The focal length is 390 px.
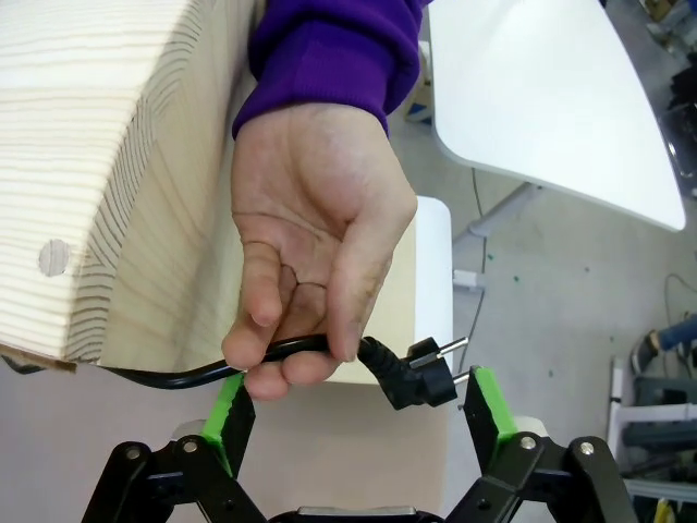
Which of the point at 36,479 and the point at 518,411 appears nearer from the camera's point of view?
the point at 36,479

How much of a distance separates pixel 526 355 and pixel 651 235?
3.986 ft

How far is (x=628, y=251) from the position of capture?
171.4 cm

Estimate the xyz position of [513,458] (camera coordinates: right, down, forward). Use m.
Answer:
(0.041, 0.047, 0.086)

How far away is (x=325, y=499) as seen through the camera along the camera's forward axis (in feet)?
1.191

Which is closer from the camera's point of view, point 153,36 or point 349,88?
point 153,36

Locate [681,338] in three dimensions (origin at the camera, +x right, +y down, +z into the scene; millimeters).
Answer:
(1594, 327, 1398)

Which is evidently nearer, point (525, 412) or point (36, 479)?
point (36, 479)

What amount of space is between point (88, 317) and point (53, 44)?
0.085 metres

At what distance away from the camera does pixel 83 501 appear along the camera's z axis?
1.014ft

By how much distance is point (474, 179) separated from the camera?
5.337 feet

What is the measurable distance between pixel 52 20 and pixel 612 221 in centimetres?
222.9

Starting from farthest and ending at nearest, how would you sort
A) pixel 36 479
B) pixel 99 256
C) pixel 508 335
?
1. pixel 508 335
2. pixel 36 479
3. pixel 99 256

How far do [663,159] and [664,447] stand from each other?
5.174 ft

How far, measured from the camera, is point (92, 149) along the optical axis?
0.075 m

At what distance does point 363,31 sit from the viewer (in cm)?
16.8

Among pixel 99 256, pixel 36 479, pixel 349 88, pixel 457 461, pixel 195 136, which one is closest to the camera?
pixel 99 256

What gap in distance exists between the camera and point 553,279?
1562 mm

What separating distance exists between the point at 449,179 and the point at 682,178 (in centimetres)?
201.9

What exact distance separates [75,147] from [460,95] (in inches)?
24.68

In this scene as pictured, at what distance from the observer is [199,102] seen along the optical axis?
0.130 metres

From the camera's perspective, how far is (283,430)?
37.6cm

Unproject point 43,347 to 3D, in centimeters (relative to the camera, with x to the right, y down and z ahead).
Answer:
(-6.3, 1.6, 6.3)
